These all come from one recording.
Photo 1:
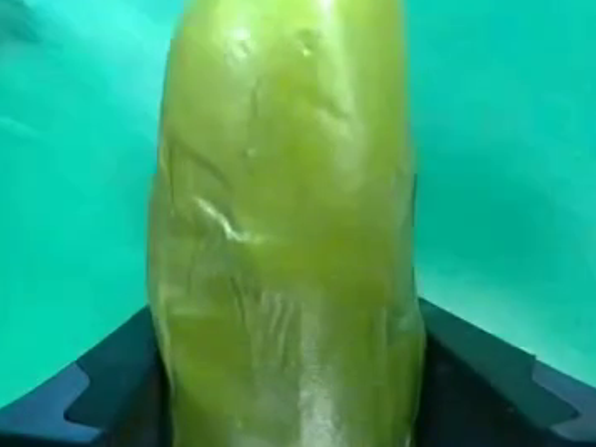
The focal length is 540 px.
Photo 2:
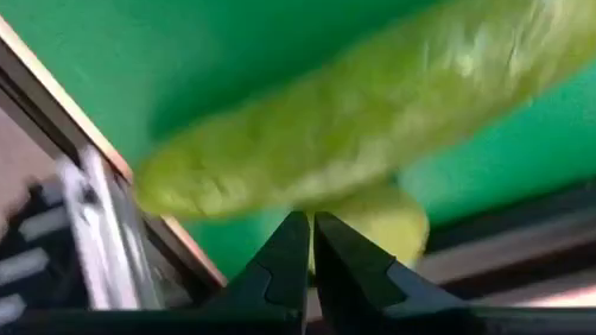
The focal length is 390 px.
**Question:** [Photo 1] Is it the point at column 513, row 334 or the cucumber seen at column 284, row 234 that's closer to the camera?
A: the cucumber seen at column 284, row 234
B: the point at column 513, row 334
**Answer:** A

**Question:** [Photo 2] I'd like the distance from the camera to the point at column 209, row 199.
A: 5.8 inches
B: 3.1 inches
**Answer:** A

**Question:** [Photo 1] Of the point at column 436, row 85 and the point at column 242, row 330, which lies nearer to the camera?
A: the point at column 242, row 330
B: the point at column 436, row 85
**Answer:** A

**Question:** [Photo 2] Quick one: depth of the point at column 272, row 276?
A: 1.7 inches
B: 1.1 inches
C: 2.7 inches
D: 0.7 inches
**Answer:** C

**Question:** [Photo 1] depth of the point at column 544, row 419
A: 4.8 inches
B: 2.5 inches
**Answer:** B

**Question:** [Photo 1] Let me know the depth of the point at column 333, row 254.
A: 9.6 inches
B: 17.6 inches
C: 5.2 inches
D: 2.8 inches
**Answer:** D

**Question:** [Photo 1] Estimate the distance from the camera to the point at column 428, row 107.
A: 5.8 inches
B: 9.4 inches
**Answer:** A

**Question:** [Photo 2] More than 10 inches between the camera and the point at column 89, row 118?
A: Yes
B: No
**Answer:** B

